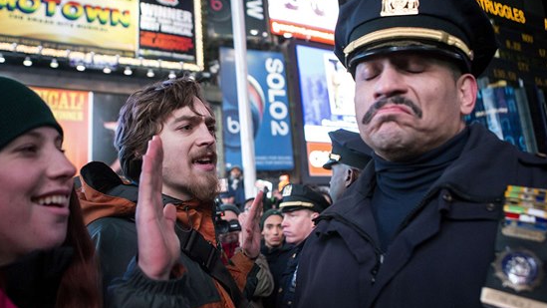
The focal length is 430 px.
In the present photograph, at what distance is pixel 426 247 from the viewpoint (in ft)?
5.23

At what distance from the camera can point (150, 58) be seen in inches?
637

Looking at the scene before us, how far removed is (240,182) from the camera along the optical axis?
12141 millimetres

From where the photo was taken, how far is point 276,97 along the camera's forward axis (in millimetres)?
18750

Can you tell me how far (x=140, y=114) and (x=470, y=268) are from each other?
1719 mm

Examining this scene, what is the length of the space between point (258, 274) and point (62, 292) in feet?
5.80

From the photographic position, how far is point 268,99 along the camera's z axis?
18.5 metres

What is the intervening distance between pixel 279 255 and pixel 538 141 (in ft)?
45.3

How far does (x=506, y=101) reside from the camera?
1587cm

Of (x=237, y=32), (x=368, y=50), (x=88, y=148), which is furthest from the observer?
(x=88, y=148)

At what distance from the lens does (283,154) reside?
1847 cm

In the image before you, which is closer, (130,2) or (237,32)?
(237,32)

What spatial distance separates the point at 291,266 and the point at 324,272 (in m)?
2.19

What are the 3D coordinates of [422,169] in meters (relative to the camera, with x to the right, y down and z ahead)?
(0.63, 0.07, 1.84)

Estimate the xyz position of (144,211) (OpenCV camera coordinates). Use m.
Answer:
(-0.46, 0.21, 1.53)

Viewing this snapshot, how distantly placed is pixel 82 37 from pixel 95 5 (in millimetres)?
1399

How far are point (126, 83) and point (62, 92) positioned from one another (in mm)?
2539

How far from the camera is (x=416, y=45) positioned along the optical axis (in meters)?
1.80

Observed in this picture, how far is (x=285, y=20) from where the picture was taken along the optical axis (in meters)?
17.0

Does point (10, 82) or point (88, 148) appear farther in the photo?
point (88, 148)

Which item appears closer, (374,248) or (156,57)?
(374,248)

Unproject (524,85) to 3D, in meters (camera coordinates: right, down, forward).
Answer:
(5.06, -1.38, 8.89)

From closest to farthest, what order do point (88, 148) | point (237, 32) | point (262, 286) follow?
point (262, 286)
point (237, 32)
point (88, 148)
